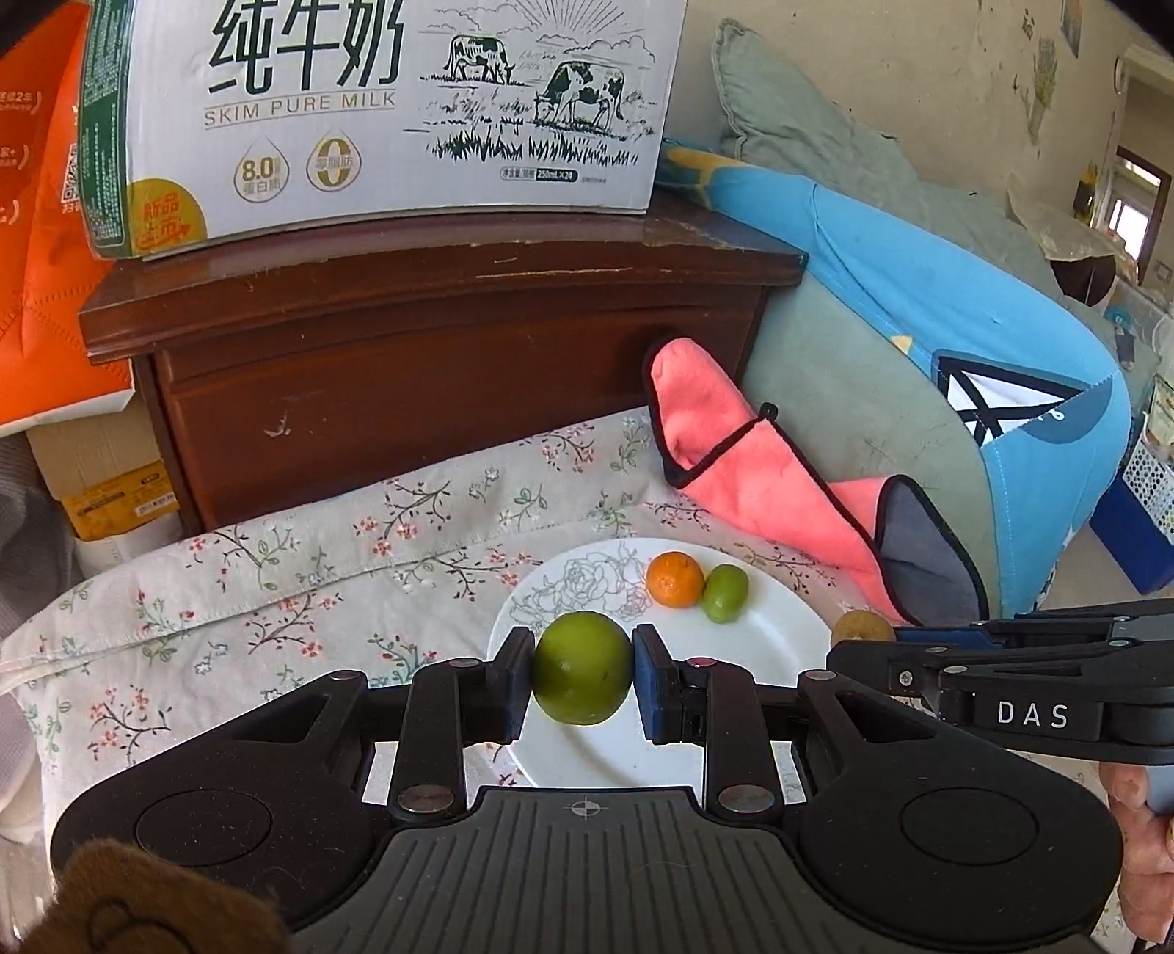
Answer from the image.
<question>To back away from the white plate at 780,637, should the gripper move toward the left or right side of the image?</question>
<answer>left</answer>
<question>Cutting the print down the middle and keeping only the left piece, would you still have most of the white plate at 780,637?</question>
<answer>no</answer>
